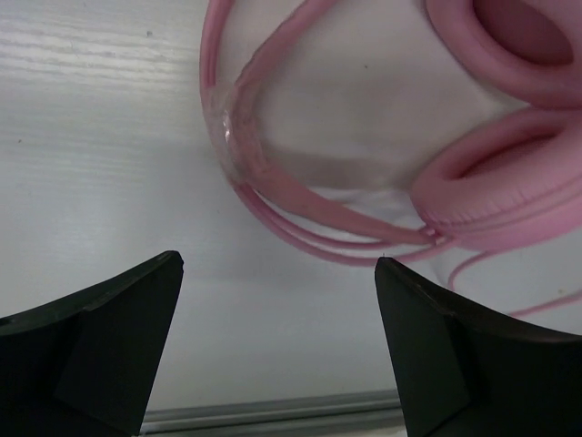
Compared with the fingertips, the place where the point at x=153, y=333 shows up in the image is lower.
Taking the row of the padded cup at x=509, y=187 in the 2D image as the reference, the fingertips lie below it.
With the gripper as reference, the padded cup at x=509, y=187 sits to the right.
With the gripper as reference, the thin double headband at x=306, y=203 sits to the right.
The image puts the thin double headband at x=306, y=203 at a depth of 190 mm.
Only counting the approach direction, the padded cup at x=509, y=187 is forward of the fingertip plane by 33 mm.
